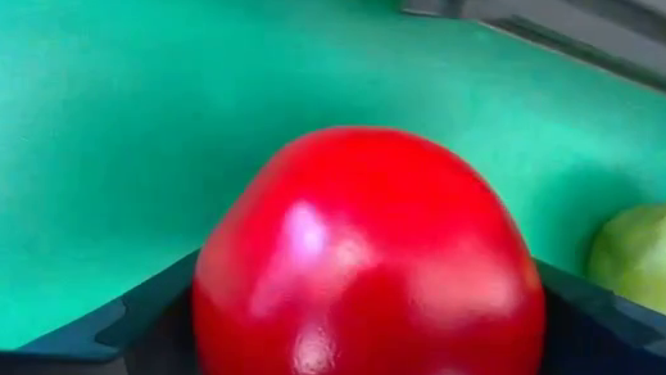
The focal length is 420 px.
point column 89, row 266 camera distance:
12.2 centimeters.
camera range to point column 162, row 299:
7.1 centimeters.
depth margin point column 664, row 270 over point column 231, row 9:
2.3 centimeters.
camera-to-point column 22, row 276 distance:
11.8 centimeters.
camera range to point column 494, row 66:
13.0 centimeters.
